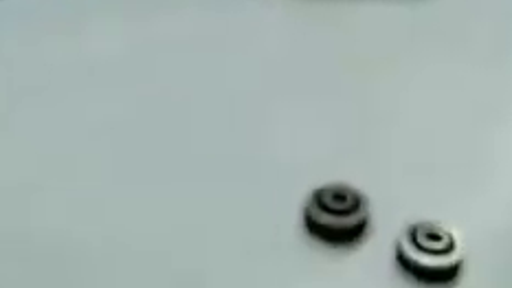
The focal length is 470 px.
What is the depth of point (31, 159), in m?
0.343
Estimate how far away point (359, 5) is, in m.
0.784
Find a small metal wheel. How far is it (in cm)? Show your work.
Position in the image: (339, 209)
Edges: (304, 213), (368, 213)
Size in the image = 368 − 304 = 64 px
Physical size ≈ 4.0 cm
Depth = focal length × physical size ÷ size in the image = 470 × 4.0 ÷ 64 = 29.4 cm
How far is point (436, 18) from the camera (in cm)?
75.9
